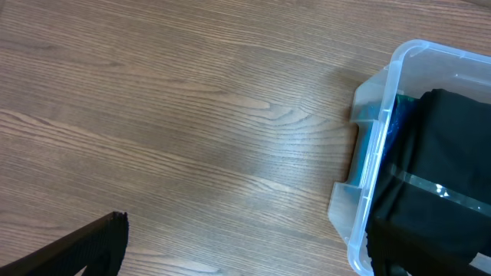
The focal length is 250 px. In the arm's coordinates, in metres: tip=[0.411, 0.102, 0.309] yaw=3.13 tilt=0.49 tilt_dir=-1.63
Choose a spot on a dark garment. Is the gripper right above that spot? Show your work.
Dark garment: at (440, 150)
Where the gripper would land: (240, 165)
Offset right in the picture ≈ 0.263 m
Offset up in the picture ≈ 0.029 m
Picture right, in the arm's axes = (cos(yaw), sin(yaw)) = (cos(3.13), sin(3.13)) = (-1.000, 0.012)
Picture up, in the arm's axes = (-sin(yaw), cos(yaw)) = (-0.012, -1.000)
Move = offset right × picture right + offset up × picture up = 0.263 × (-1.000, 0.012) + 0.029 × (-0.012, -1.000) = (-0.263, -0.026) m
New position = tip + move = (0.411, 0.102) + (-0.263, -0.026) = (0.148, 0.076) m
Length of the move = √((-0.263)² + (-0.026)²) = 0.264 m
Lined up (within 0.02 m)? 0.264 ≥ 0.02, so no
